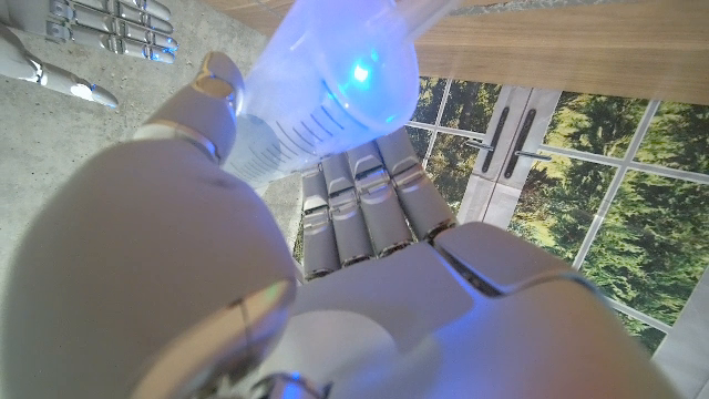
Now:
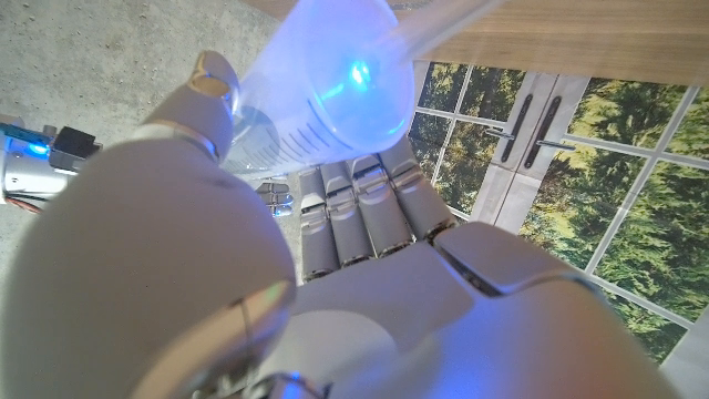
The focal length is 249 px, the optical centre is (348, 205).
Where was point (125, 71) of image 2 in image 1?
[90, 78]
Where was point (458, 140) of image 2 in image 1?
[439, 151]
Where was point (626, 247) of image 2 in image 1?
[604, 254]
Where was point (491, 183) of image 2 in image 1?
[473, 193]
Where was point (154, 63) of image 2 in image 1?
[124, 71]
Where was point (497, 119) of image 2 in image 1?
[477, 130]
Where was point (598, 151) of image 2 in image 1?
[573, 161]
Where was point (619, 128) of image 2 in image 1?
[590, 138]
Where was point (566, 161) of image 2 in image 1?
[543, 171]
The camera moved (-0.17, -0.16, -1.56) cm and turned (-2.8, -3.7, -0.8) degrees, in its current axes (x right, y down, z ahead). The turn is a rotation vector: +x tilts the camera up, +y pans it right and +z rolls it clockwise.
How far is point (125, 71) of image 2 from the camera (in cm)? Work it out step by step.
Match in image 1: (90, 78)
Lens distortion: small, but non-square pixels can throw off triangulation
Depth by eye: about 56.7 cm
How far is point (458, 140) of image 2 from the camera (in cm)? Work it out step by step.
Match in image 1: (439, 151)
Lens distortion: small
Without the rotation = (439, 151) rotated by (2.8, 3.7, 0.8) degrees = (460, 138)
Shift in x = 460 - 458 = 2 px, too small to triangulate
Depth by eye: about 59.3 cm
